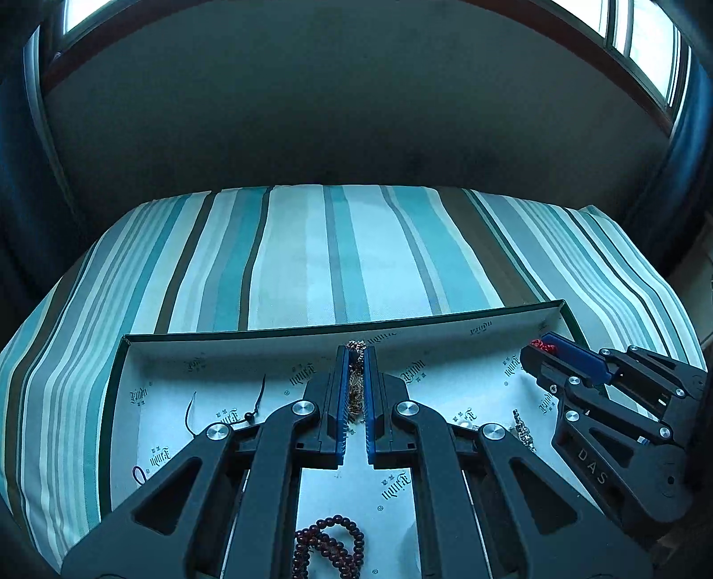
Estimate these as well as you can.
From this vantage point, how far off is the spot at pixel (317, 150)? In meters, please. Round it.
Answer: 0.50m.
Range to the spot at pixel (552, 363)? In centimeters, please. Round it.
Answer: 12cm.
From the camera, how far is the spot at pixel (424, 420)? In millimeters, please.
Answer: 70mm.
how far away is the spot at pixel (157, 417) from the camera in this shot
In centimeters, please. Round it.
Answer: 14cm.
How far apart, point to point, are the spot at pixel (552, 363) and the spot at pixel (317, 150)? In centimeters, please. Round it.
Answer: 53cm.
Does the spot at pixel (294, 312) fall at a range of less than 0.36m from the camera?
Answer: Yes.
